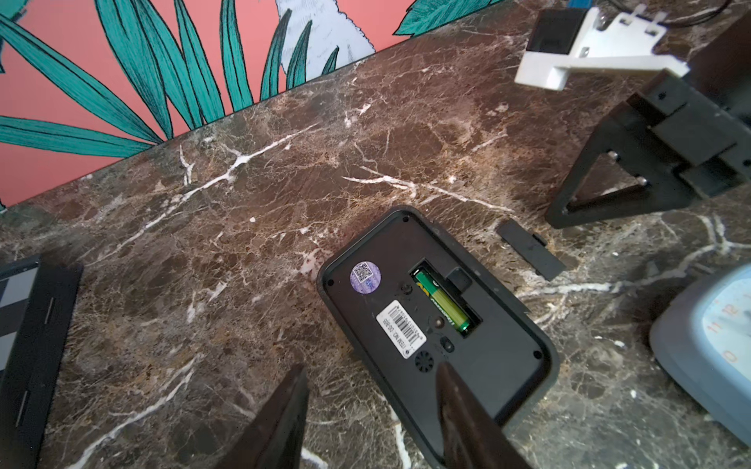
Operator: Which of the two, the battery cover seen at (530, 249) or the green battery, is farther from the gripper's fingertips right now?
Robot: the battery cover
Operator: Please indicate whether the gripper jaws are to the right or left of the alarm in the image.
Robot: left
Operator: Image-space vertical direction of the battery cover seen at (530, 249) relative to the alarm: up or down?
Robot: up
